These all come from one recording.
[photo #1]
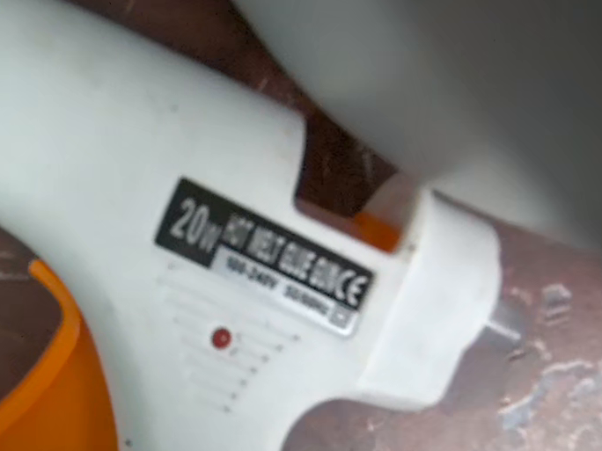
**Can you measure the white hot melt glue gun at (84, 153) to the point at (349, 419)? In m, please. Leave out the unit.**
0.064

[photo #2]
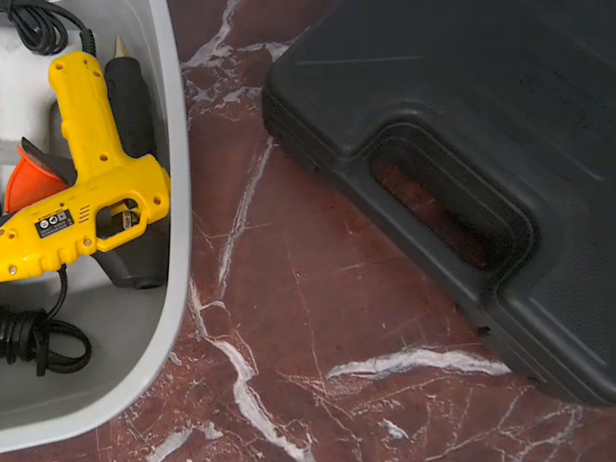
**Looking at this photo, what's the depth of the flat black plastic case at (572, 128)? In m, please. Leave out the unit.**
0.284

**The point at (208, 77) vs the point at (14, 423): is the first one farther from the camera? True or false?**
True

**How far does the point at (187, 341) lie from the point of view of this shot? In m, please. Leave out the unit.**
0.302

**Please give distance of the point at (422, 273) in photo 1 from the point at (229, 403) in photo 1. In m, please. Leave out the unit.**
0.031

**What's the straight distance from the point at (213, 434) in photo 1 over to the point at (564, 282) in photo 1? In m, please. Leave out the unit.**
0.069

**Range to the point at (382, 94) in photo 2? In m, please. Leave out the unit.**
0.281

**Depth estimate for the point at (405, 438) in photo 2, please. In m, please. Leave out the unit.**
0.304

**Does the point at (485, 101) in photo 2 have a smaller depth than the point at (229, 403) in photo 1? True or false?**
False

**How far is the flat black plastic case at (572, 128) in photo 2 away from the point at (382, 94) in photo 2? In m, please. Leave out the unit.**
0.090

